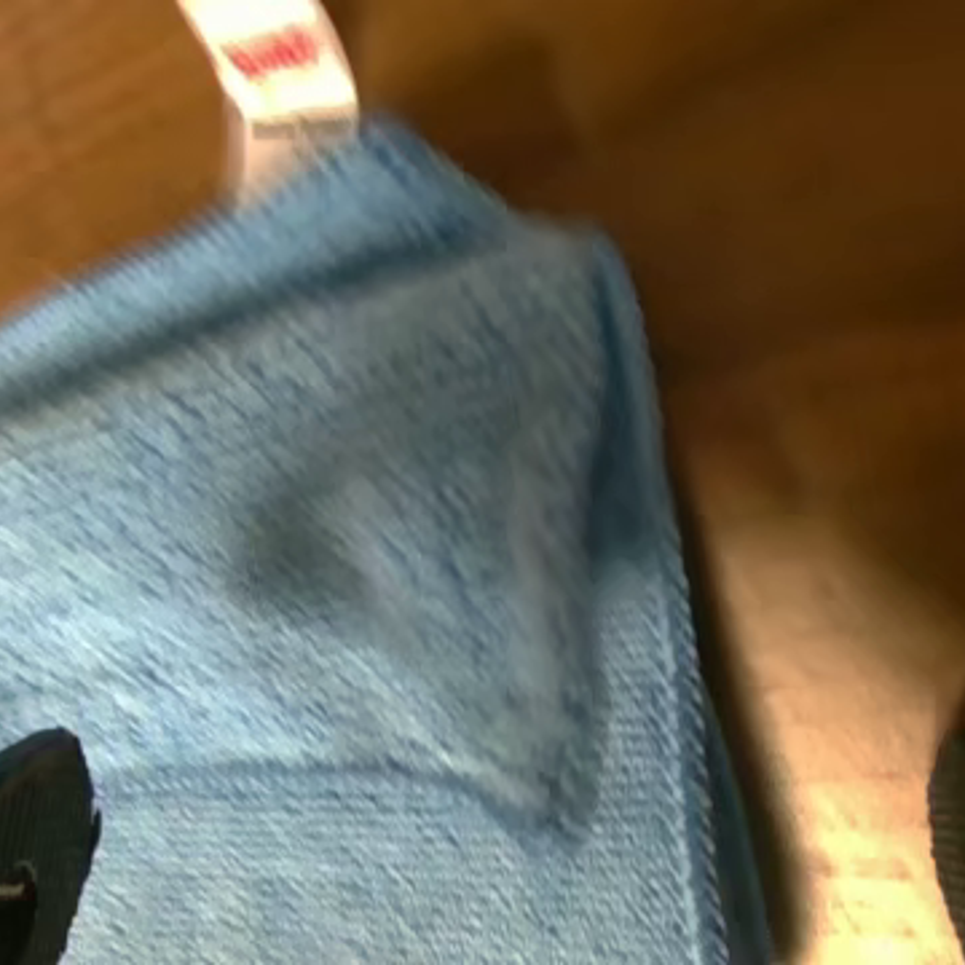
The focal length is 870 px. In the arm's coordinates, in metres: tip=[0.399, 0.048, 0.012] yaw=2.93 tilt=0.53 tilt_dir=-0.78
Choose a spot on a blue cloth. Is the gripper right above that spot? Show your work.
Blue cloth: at (242, 526)
Spot straight below the gripper: (566, 725)
Error right in the picture ≈ -0.051 m
Error up in the picture ≈ 0.022 m
Picture right, in the arm's axes = (cos(yaw), sin(yaw)) = (cos(2.93), sin(2.93)) = (-0.978, 0.210)
Picture up, in the arm's axes = (-sin(yaw), cos(yaw)) = (-0.210, -0.978)
Move = error right × picture right + error up × picture up = -0.051 × (-0.978, 0.210) + 0.022 × (-0.210, -0.978) = (0.045, -0.032) m
Goal = tip + move = (0.399, 0.048) + (0.045, -0.032) = (0.444, 0.016) m
Length of the move = √(0.045² + (-0.032)²) = 0.055 m
Lined up (within 0.02 m)? 0.055 ≥ 0.02, so no
